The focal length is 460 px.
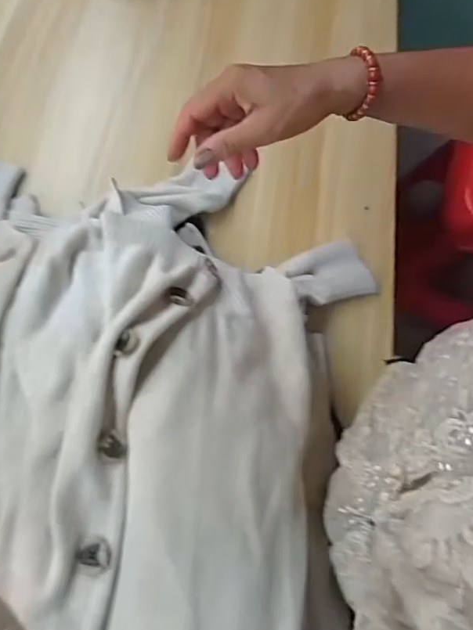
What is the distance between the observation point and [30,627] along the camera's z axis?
14.57 inches

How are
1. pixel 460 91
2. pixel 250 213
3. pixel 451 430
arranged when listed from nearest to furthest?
1. pixel 451 430
2. pixel 460 91
3. pixel 250 213

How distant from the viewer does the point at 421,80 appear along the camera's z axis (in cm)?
35.8

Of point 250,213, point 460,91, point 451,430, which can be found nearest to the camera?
point 451,430

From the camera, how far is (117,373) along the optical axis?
1.332ft

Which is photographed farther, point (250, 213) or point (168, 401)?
point (250, 213)

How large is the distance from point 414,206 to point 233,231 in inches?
41.55

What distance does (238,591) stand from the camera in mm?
404

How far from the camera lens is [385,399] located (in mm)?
501

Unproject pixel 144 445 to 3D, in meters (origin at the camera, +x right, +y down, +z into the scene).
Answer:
(-0.082, 0.104, 0.399)

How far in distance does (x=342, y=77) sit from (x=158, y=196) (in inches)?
13.79

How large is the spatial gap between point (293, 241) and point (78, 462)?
434mm

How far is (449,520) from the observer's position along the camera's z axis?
9.67 inches

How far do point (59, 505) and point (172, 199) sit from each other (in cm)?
40.8

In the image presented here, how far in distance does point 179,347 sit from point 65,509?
165mm

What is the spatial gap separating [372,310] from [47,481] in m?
0.50

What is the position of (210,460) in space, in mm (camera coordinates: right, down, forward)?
(-29, 116, 412)

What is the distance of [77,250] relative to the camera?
1.554 ft

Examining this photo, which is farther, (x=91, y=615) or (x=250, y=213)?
(x=250, y=213)

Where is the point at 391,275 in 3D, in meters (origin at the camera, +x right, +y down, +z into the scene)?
(0.206, -0.066, 0.700)

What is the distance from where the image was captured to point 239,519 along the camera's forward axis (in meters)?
0.41

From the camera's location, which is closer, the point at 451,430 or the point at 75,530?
the point at 451,430

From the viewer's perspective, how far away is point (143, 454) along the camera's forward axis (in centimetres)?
39.7
